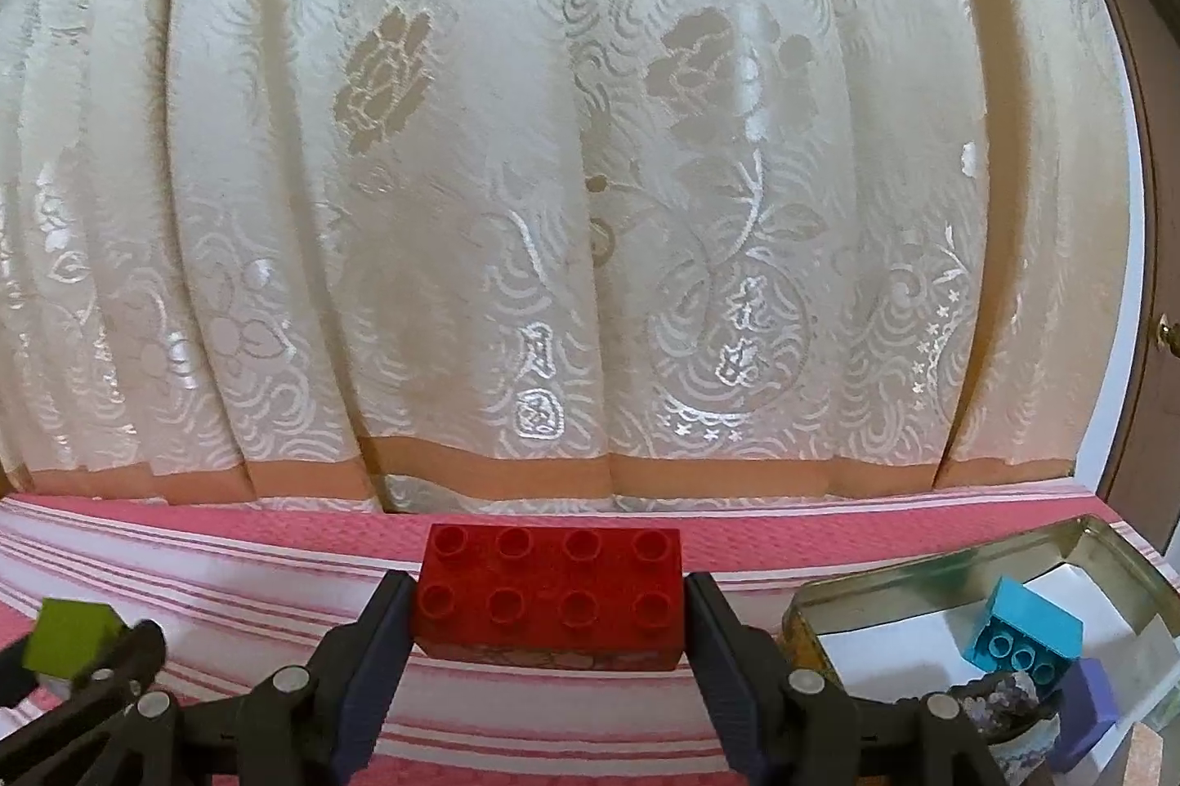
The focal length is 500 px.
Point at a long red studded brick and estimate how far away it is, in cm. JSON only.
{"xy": [550, 594], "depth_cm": 10.6}
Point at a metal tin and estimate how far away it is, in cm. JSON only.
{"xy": [948, 579], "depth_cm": 18.8}
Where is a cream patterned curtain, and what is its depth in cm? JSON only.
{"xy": [539, 212], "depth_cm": 22.4}
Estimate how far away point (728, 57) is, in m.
0.188
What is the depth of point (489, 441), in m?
0.296
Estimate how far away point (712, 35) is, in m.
0.183
